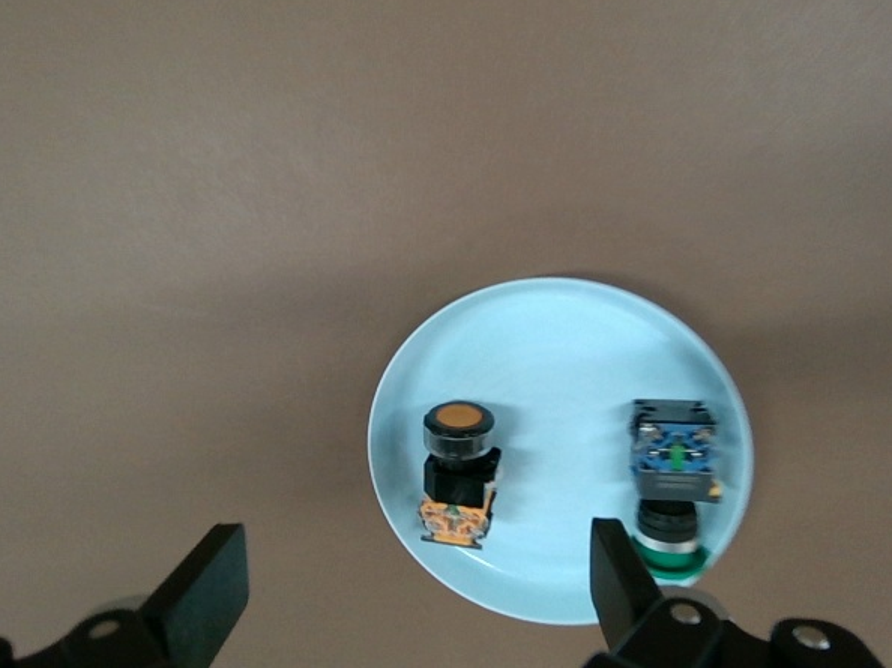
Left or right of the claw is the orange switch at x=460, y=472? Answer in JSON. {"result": "right"}
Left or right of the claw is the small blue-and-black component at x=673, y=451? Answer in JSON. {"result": "right"}
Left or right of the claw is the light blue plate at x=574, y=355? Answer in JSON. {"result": "right"}
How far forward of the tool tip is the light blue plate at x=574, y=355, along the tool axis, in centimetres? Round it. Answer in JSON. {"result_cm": 12}
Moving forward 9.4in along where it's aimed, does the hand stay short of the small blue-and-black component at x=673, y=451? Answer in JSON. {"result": false}
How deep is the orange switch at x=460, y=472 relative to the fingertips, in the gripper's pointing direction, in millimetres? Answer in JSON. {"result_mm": 116}
